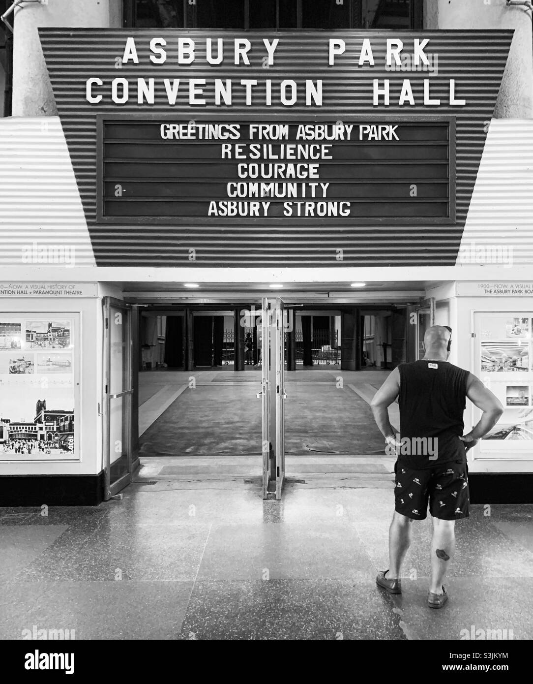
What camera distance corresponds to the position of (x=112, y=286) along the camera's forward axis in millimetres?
5711

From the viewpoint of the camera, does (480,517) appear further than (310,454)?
No

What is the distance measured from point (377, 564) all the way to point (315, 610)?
929 millimetres

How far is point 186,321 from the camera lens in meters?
20.2

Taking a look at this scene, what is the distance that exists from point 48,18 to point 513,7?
6496 mm

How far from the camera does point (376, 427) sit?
31.1 ft

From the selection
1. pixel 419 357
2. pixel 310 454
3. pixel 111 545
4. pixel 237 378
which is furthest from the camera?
pixel 237 378

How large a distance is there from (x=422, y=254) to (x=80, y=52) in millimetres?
4859

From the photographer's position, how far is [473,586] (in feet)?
11.5

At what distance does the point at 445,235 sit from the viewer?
537cm

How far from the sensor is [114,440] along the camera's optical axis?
19.5 ft

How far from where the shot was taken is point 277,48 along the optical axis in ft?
17.4

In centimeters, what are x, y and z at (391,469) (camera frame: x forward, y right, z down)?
(658, 190, 195)

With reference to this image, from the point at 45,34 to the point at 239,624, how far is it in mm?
6602

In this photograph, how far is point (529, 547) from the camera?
4188 mm

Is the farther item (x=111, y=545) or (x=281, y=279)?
(x=281, y=279)

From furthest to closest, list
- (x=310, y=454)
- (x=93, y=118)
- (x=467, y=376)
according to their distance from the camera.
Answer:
(x=310, y=454)
(x=93, y=118)
(x=467, y=376)

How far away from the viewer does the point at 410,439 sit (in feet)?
10.4

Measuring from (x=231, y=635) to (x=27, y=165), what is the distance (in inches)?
215

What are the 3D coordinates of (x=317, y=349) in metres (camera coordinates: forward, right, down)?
(27.80, 3.31, 0.49)

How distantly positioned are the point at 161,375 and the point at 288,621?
16.3 m

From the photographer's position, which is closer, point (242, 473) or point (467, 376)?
point (467, 376)

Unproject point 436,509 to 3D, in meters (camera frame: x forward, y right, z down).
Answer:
(3.14, 1.24, 1.22)
